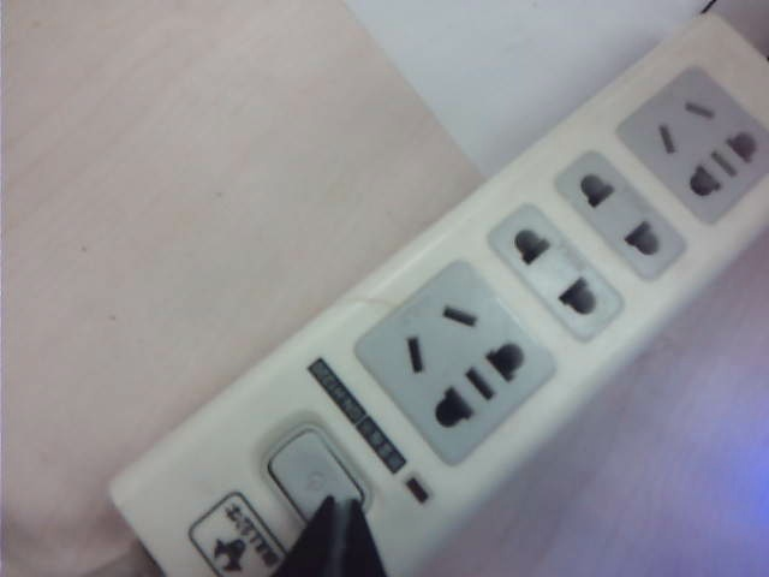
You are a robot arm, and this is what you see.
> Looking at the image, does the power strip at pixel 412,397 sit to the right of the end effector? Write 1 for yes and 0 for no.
1
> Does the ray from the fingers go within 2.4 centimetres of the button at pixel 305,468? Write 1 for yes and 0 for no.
1
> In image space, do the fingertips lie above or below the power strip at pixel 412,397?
below
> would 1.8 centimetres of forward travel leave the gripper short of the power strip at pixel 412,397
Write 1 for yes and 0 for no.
1
